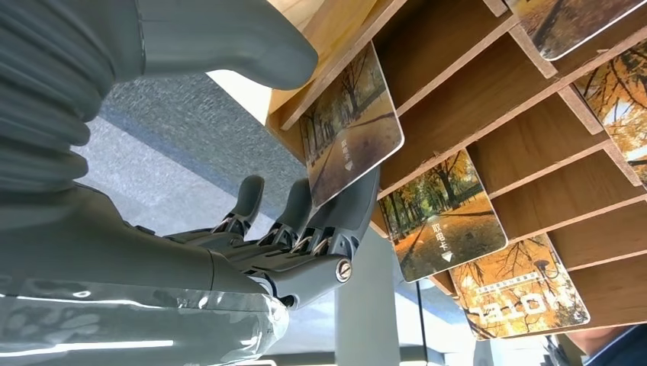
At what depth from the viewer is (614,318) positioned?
13.9 centimetres

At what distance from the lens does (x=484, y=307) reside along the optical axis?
0.16 meters

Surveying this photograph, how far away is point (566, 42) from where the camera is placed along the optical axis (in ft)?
0.26

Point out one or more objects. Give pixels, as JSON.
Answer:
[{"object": "card", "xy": [352, 123]}]

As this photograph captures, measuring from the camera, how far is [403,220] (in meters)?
0.15

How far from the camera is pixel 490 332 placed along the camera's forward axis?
0.15 meters
